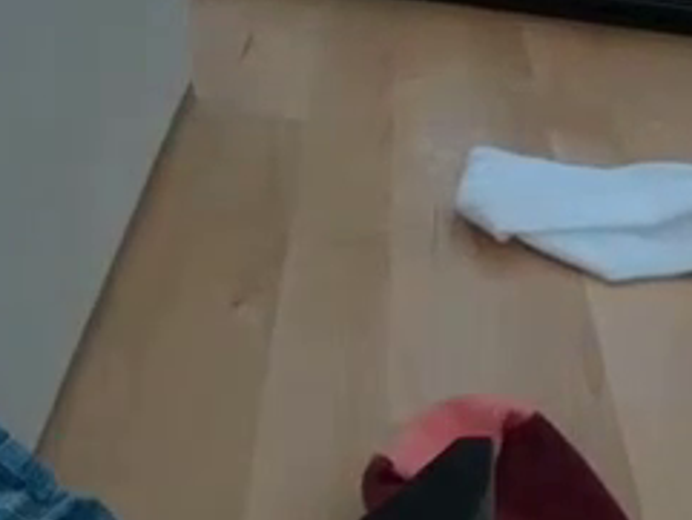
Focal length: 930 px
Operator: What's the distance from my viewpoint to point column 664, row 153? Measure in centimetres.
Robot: 51.6
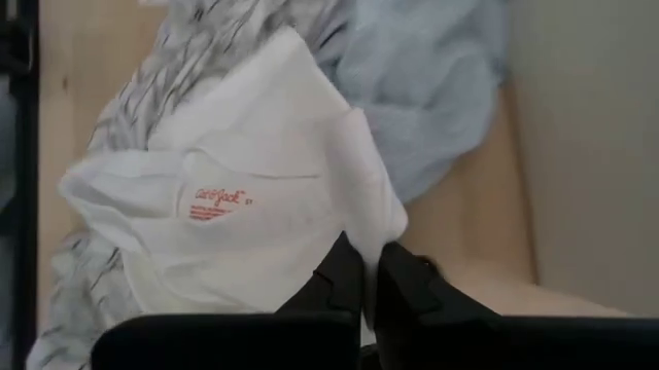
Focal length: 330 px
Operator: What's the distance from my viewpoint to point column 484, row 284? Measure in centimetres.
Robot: 29.2
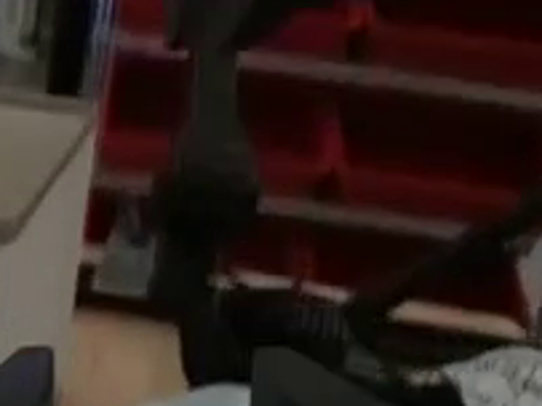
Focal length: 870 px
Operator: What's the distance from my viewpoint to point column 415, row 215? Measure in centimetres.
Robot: 212.4
